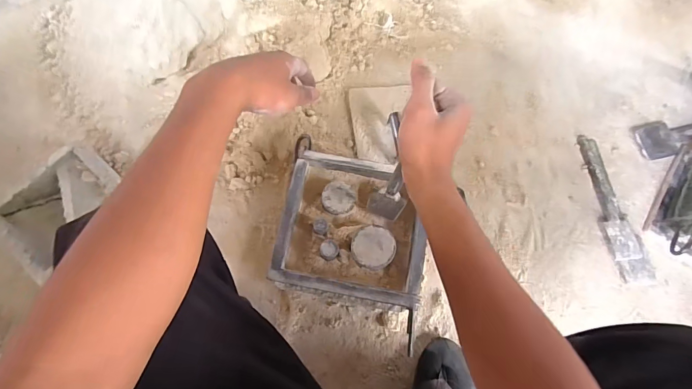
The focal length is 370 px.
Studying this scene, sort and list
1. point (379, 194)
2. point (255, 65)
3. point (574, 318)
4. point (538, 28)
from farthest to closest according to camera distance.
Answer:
1. point (538, 28)
2. point (574, 318)
3. point (379, 194)
4. point (255, 65)

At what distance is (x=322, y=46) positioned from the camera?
0.823 metres

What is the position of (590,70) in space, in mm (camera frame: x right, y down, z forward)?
(580, -295, 884)

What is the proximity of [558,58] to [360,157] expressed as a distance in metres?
0.557

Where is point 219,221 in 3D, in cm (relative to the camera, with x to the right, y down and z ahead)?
(-25.5, 5.3, 73.0)

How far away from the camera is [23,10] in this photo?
880 millimetres

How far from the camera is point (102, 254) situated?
22.7 cm

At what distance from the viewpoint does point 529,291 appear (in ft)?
2.353

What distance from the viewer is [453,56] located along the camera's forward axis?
85.8cm

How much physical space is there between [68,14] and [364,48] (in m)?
0.709

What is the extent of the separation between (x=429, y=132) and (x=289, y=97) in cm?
14.0

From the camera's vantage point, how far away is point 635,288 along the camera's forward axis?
71.9cm

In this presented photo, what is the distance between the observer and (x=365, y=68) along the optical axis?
2.865 ft

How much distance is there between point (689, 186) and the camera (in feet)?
2.482

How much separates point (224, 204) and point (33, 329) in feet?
1.778

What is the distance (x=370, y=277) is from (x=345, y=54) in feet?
1.757

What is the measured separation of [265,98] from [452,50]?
0.690m

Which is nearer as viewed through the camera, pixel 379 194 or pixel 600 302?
pixel 379 194

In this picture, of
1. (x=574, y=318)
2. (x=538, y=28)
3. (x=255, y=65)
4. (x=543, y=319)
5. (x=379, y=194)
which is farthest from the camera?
(x=538, y=28)

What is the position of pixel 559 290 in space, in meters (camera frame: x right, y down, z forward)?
(0.418, 0.188, 0.722)

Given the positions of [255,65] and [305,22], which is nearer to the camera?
[255,65]

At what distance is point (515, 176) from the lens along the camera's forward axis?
0.798 metres

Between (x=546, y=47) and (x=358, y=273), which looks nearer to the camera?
(x=358, y=273)
